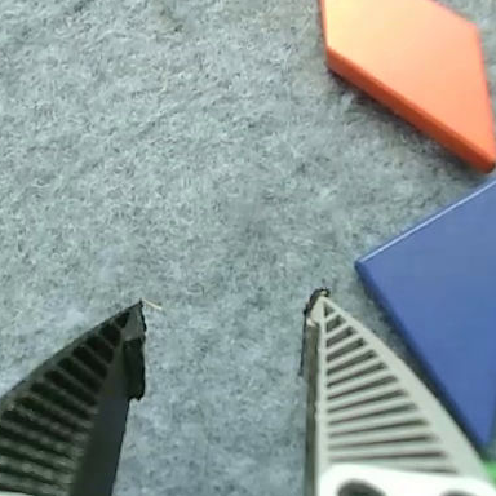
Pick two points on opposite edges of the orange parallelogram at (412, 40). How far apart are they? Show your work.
Actual size ≈ 2.6 cm
Edge pixels: (375, 96), (437, 4)
Size in the image = √((437 − 375)² + (96 − 4)²) = 111 px
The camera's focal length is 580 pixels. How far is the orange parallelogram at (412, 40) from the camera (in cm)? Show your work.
Distance = focal length × actual size ÷ size in the image = 580 × 2.6 ÷ 111 = 13.6 cm
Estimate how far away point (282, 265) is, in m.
0.147
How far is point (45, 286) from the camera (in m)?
0.161
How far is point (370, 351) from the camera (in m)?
0.102
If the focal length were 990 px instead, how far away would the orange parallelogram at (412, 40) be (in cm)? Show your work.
Distance = focal length × actual size ÷ size in the image = 990 × 2.6 ÷ 111 = 23.2 cm
